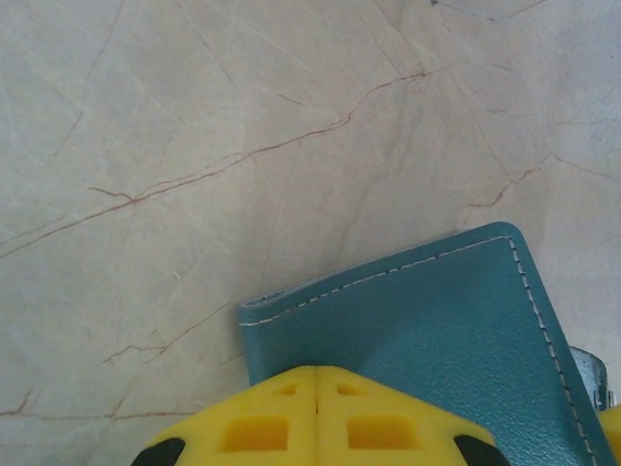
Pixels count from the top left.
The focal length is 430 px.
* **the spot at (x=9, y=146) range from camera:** 3 inches
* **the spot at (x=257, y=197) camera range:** 4 inches
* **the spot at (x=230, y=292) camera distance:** 4 inches
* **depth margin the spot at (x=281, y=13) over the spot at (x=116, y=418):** 1 inch
